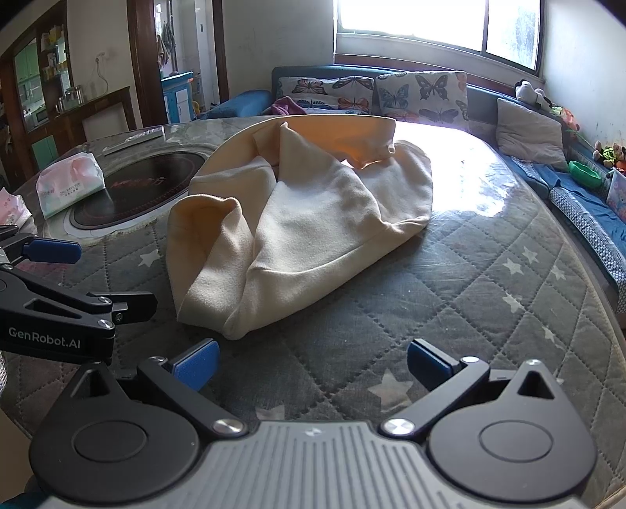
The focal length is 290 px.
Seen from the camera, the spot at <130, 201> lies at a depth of 0.33 m.
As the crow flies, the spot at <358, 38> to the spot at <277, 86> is 1.06 m.
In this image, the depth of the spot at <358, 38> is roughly 1.92 m.
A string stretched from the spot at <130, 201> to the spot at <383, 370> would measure 0.37 m.
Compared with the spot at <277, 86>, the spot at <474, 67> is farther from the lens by 0.25 m.
